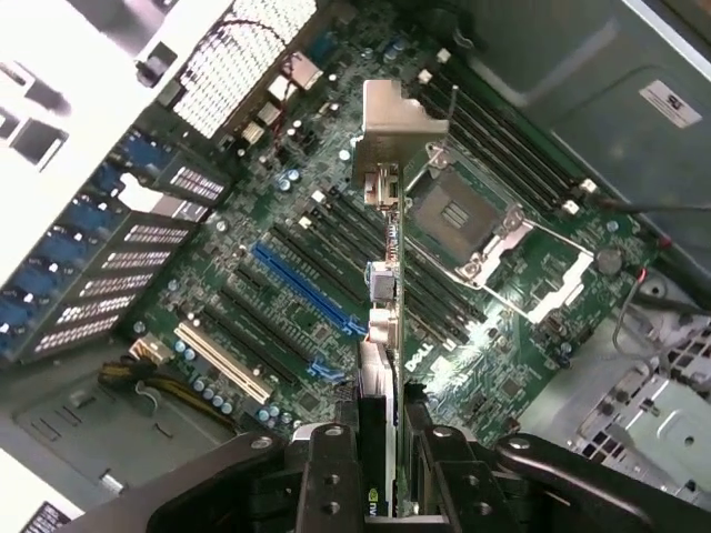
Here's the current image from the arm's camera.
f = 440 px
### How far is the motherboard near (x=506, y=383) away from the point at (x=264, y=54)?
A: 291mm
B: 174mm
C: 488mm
A

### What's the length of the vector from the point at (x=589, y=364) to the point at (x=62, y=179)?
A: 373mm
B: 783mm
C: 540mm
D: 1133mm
A

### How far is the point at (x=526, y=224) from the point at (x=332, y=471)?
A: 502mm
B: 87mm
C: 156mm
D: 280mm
D

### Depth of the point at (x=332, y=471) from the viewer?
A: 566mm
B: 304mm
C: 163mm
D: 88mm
D

